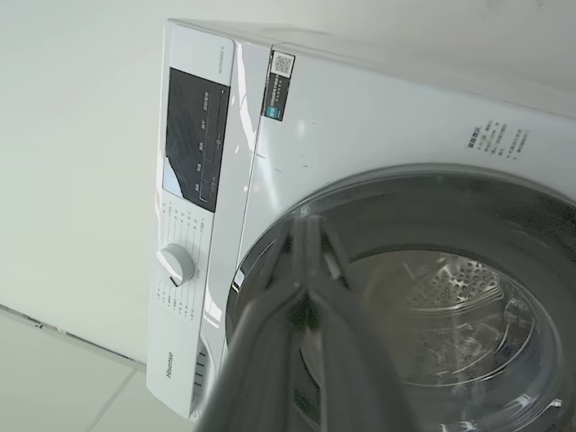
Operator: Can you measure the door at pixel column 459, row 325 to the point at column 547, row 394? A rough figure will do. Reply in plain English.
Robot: The door at pixel column 459, row 325 and the point at column 547, row 394 are 125 mm apart.
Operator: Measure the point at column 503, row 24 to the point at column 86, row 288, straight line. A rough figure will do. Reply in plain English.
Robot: Between the point at column 503, row 24 and the point at column 86, row 288, the distance is 1359 mm.
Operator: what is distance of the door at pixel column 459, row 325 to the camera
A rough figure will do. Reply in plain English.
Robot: Measured from the camera, the door at pixel column 459, row 325 is 524 mm away.
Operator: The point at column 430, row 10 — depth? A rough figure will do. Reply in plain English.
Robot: Looking through the camera, the point at column 430, row 10 is about 825 mm away.
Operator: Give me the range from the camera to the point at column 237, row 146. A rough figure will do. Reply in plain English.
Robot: In this image, the depth of the point at column 237, row 146 is roughly 454 mm.
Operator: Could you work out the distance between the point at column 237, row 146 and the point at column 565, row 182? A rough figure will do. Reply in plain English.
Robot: Between the point at column 237, row 146 and the point at column 565, row 182, the distance is 330 mm.
